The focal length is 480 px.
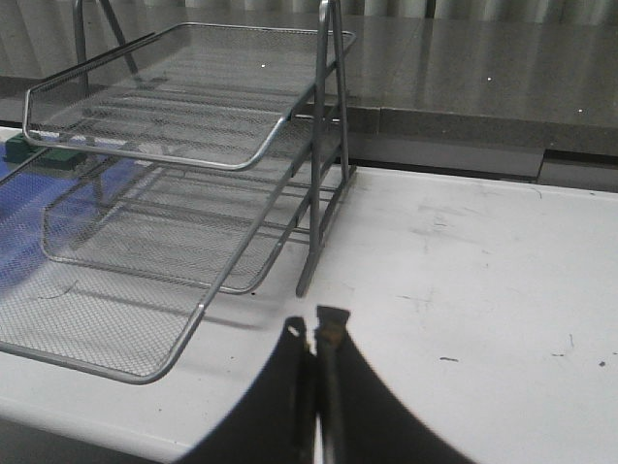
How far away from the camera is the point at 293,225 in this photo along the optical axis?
47.1 centimetres

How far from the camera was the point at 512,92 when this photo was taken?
2.280 ft

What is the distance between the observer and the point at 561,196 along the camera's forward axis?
641 millimetres

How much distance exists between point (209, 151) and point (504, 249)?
1.146 feet

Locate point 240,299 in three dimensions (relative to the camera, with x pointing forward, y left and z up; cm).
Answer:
(48.9, 7.0, -6.9)

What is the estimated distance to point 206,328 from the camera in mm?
457

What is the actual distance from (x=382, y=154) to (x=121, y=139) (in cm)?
38.6

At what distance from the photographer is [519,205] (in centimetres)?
62.5

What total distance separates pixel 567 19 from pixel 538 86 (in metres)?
0.541

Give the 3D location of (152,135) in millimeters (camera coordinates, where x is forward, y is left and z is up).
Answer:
(446, 146, 90)

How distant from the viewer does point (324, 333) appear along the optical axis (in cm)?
10.2

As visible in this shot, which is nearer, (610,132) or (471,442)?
(471,442)

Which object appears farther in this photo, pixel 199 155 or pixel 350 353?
pixel 199 155

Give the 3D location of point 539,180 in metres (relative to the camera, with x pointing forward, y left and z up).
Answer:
(0.665, -0.319, 0.072)

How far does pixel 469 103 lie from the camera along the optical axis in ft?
2.177

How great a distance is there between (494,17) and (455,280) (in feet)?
2.934

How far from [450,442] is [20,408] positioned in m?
0.339

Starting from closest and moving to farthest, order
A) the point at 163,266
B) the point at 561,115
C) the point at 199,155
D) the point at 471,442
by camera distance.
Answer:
the point at 471,442
the point at 199,155
the point at 163,266
the point at 561,115

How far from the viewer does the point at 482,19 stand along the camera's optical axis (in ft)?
3.795

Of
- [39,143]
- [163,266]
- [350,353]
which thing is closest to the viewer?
[350,353]

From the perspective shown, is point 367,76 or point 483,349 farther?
point 367,76

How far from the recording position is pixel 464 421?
1.230 feet

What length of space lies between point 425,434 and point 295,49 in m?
0.644
